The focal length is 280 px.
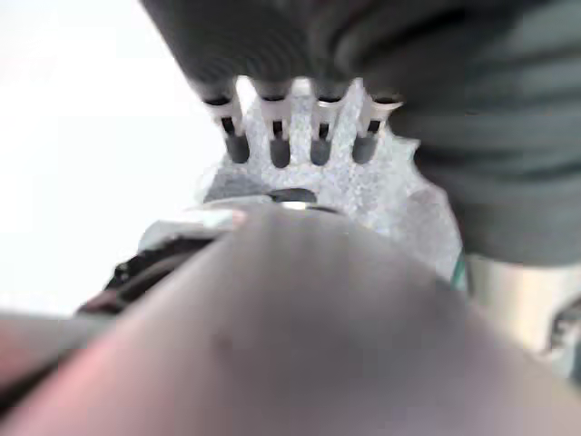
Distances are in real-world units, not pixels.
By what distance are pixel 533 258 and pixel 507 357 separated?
0.04 meters

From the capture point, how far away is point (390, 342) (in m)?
0.10

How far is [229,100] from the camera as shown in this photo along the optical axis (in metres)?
0.10

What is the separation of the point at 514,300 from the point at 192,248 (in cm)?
19.4

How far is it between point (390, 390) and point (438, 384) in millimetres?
16

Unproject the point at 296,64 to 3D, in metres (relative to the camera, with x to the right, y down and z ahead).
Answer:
(0.000, -0.043, 0.072)

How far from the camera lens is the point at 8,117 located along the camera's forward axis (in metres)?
0.61

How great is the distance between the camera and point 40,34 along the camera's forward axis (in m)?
0.59

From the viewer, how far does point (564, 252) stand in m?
0.10

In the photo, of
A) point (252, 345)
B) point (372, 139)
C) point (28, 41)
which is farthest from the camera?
point (28, 41)

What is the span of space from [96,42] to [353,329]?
0.81 metres

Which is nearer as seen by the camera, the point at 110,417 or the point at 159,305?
the point at 110,417

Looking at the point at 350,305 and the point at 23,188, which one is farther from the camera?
the point at 23,188

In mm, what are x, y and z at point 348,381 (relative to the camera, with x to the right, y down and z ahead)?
(14, 42, 80)

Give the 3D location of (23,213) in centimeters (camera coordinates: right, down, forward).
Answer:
(-63.3, -4.8, 65.0)

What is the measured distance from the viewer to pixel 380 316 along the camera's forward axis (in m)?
0.11

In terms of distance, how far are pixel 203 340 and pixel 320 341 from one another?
3.9 cm

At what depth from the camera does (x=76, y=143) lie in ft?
2.07

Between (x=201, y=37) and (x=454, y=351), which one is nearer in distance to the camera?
(x=201, y=37)

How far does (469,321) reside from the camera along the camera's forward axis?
0.11m

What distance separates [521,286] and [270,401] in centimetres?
10.2

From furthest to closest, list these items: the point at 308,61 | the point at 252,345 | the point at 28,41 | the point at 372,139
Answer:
the point at 28,41 > the point at 372,139 > the point at 252,345 > the point at 308,61

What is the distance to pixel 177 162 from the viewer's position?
0.65 meters
